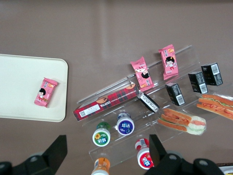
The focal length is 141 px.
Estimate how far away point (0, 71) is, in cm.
58.4
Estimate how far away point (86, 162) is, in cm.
61.0
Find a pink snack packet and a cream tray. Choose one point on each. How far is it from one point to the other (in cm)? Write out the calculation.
Pink snack packet: at (46, 92), depth ≈ 55.7 cm
Cream tray: at (18, 88), depth ≈ 58.9 cm
Offset across the image ≈ 13.5 cm
Depth offset = 58.9 - 55.7 = 3.2 cm
Total distance = sqrt(offset across the image^2 + depth offset^2) = sqrt(13.5^2 + 3.2^2) = 13.9 cm
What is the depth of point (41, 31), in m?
0.572
